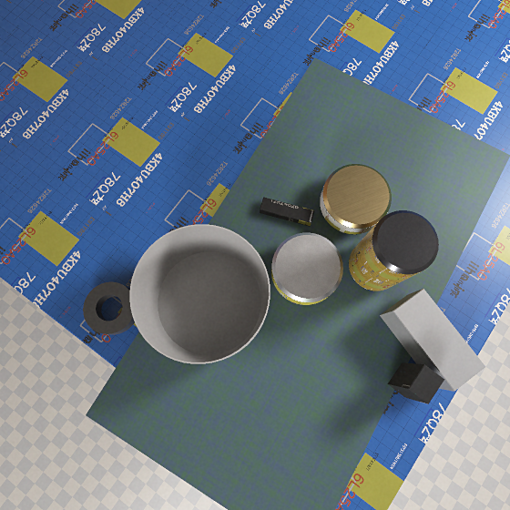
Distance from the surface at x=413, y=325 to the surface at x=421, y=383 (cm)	6
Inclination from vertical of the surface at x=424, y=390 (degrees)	90
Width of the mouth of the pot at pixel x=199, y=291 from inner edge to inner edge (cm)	14
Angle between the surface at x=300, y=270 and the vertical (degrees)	90
